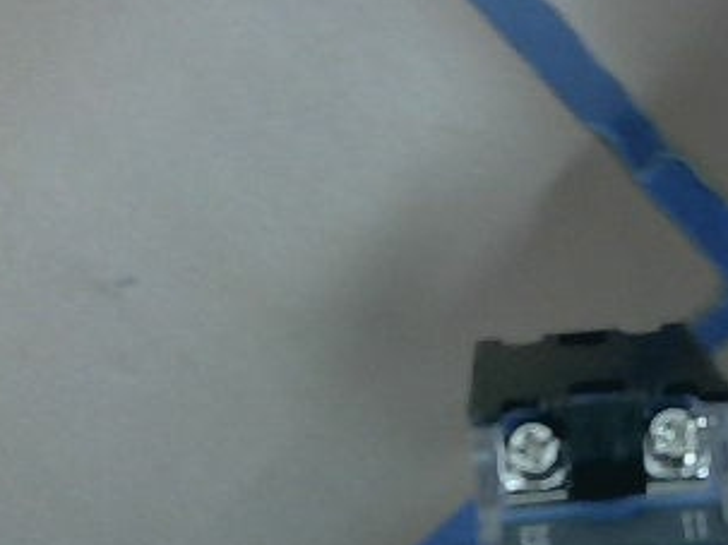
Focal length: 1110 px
### How far is the spot at pixel x=373, y=198 located from the spot at pixel x=126, y=10 (mm)?
51 millimetres

### What distance separates the spot at pixel x=39, y=97 from the camera (mm)?
198 millimetres

### How much is the distance from the spot at pixel x=20, y=464 to the spot at pixel x=39, y=97 (mm)?
68 millimetres

